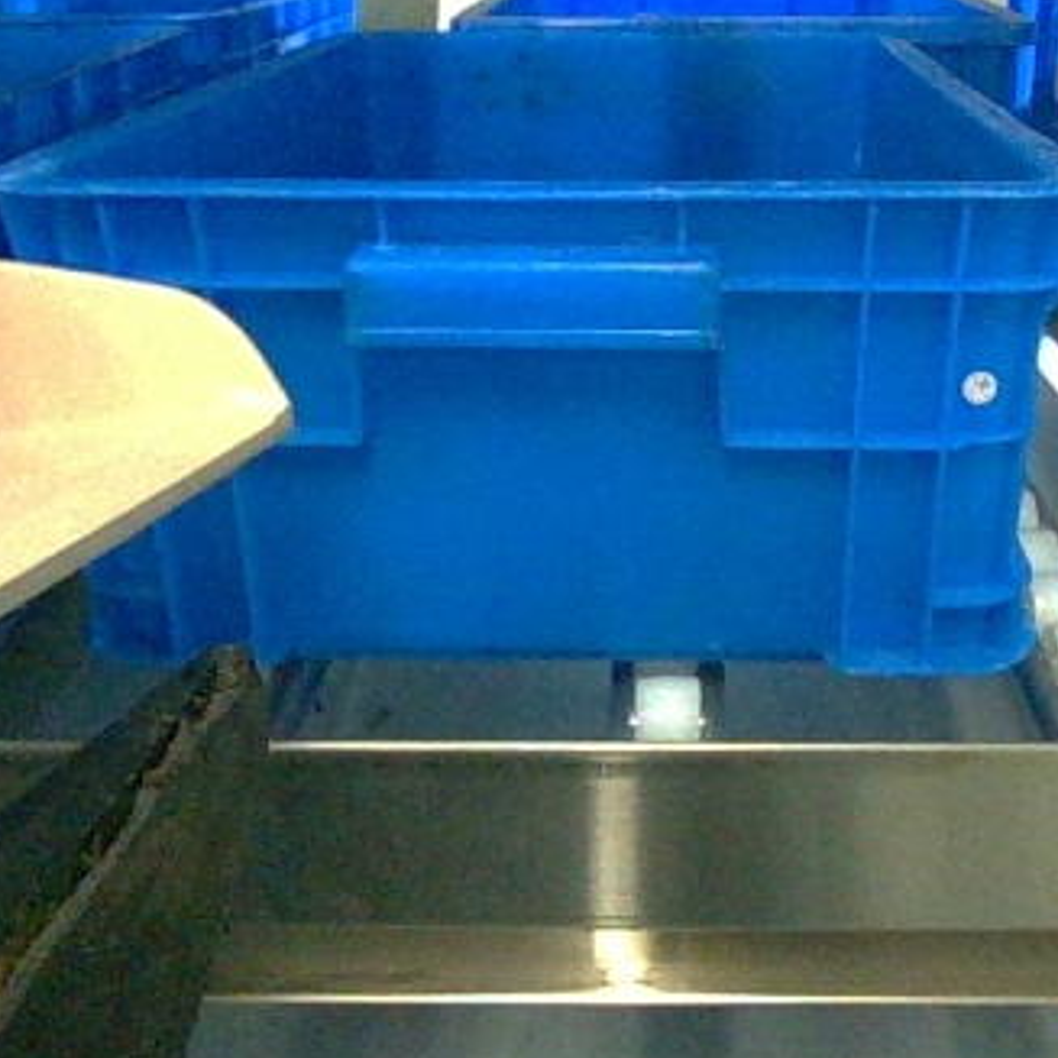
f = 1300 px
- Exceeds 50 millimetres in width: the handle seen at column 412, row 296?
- no
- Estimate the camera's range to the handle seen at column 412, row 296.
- That's 36.0 centimetres.
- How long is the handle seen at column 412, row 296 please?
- Roughly 10.2 centimetres at its longest.
